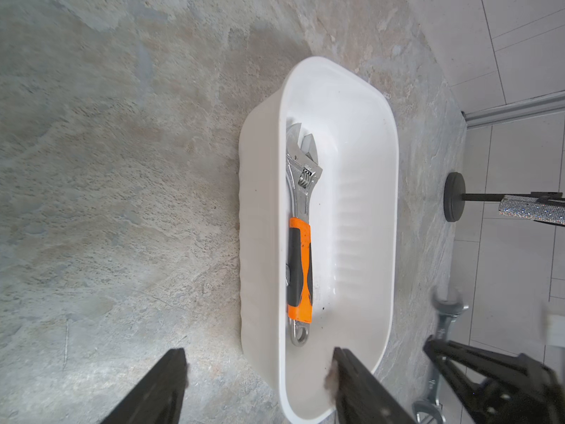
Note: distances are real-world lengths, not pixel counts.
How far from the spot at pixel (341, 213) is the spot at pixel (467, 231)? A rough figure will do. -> The distance is about 56 centimetres.
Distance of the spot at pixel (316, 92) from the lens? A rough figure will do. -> Its depth is about 20 centimetres.
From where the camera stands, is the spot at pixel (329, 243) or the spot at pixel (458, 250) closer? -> The spot at pixel (329, 243) is in front.
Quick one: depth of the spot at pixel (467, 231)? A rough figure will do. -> 66 centimetres from the camera.
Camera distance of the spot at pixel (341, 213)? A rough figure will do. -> I'd estimate 28 centimetres.
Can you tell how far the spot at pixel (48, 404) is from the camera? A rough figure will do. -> Depth: 11 centimetres.
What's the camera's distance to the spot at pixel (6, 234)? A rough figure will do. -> Roughly 10 centimetres from the viewpoint.
